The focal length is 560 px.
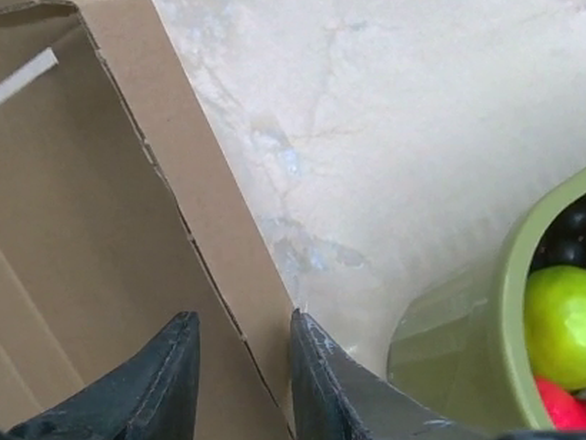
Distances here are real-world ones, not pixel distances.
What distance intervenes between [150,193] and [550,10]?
46.7 centimetres

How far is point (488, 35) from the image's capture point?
1.594 ft

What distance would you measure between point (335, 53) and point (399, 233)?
14.8 centimetres

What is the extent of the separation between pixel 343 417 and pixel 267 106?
0.35 meters

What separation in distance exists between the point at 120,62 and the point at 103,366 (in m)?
0.13

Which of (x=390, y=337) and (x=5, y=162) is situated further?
(x=390, y=337)

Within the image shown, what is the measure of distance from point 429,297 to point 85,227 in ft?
0.74

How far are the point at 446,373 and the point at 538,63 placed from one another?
1.060 feet

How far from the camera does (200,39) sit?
41.9 centimetres

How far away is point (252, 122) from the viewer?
0.41m

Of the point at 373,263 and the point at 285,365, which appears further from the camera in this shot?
the point at 373,263

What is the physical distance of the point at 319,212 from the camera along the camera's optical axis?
1.303 ft

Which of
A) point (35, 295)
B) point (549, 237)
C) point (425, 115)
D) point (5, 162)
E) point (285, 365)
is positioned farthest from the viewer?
point (425, 115)

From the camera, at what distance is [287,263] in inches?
14.94

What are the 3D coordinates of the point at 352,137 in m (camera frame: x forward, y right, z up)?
(0.423, 0.043, 0.060)

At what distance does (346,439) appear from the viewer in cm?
7.1

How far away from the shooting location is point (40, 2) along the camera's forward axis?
14.1 cm

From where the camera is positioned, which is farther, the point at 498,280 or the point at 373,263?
the point at 373,263

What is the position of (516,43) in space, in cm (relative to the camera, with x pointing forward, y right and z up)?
(49.0, 18.5, 14.6)

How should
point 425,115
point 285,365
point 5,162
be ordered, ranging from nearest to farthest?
point 285,365 → point 5,162 → point 425,115

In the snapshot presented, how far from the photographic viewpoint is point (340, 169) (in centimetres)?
41.2

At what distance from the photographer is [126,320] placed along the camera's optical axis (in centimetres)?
19.3

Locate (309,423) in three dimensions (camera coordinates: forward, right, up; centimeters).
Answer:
(10.0, 0.3, -3.7)
